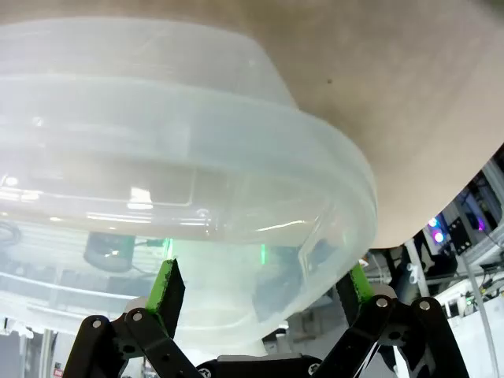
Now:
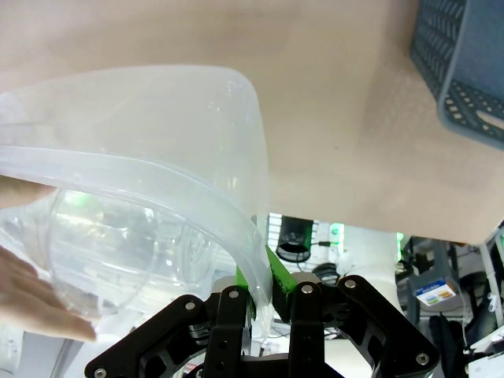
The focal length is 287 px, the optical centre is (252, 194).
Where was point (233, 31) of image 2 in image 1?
out of view
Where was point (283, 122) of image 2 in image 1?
out of view
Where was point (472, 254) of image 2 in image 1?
hidden
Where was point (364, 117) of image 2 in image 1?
[50, 11]
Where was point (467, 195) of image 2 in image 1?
[374, 178]
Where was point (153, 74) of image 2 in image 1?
out of view
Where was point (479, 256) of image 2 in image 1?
hidden
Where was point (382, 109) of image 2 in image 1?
out of view
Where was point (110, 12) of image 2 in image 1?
out of view
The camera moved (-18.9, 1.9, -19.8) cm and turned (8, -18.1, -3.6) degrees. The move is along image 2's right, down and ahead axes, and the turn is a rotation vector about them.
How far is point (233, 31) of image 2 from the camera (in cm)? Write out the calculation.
Same point in image 1: out of view, so can't triangulate
Depth by eye ~ 27.7 cm
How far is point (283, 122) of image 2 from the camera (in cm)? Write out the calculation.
Same point in image 1: out of view, so can't triangulate
Depth by eye ~ 34.8 cm
